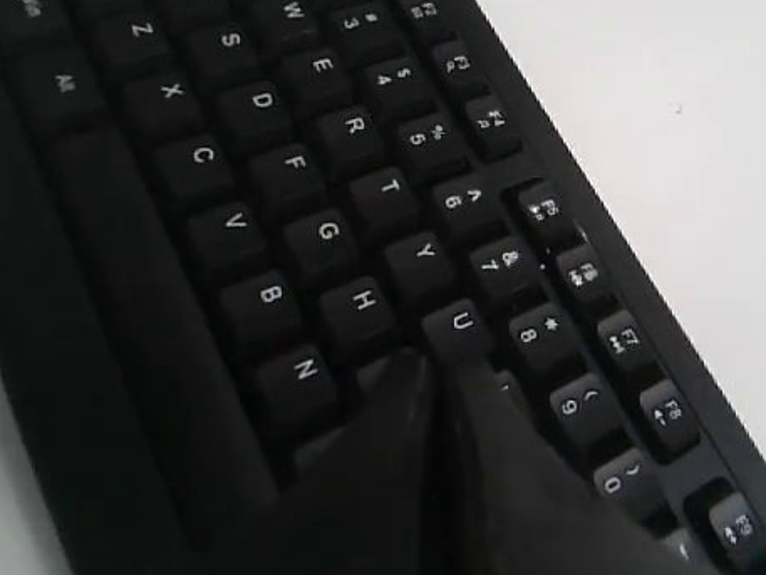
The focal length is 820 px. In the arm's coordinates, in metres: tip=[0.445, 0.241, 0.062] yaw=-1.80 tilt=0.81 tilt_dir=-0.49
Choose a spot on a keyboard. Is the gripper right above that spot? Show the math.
Keyboard: at (247, 153)
Spot straight below the gripper: (334, 503)
Offset right in the image ≈ -0.029 m
Offset up in the image ≈ 0.079 m
Image right, in the arm's axes = (cos(yaw), sin(yaw)) = (cos(-1.80), sin(-1.80)) = (-0.227, -0.974)
Image up, in the arm's axes = (-sin(yaw), cos(yaw)) = (0.974, -0.227)
Move = offset right × image right + offset up × image up = -0.029 × (-0.227, -0.974) + 0.079 × (0.974, -0.227) = (0.084, 0.010) m
Goal = tip + move = (0.445, 0.241) + (0.084, 0.010) = (0.529, 0.251) m
Length of the move = √(0.084² + 0.010²) = 0.085 m
Lined up (within 0.02 m)? 0.085 ≥ 0.02, so no
